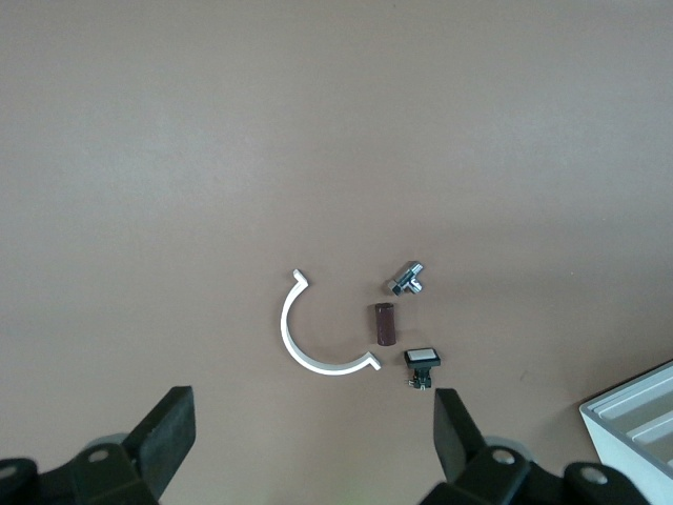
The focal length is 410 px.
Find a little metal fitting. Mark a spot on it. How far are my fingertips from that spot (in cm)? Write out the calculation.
Where the fingertips would meet: pixel (314, 411), depth ≈ 16.4 cm
Little metal fitting: pixel (405, 281), depth ≈ 61.3 cm
Ahead = object depth - fingertip depth = 61.3 - 16.4 = 44.9 cm
Right of the fingertips ≈ 10.9 cm
Down from the fingertips ≈ -2.6 cm
Distance = √(ahead² + right² + down²) = √(44.9² + 10.9² + (-2.6)²) = 46.3 cm
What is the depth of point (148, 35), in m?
0.556
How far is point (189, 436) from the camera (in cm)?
14.8
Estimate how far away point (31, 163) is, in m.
0.576
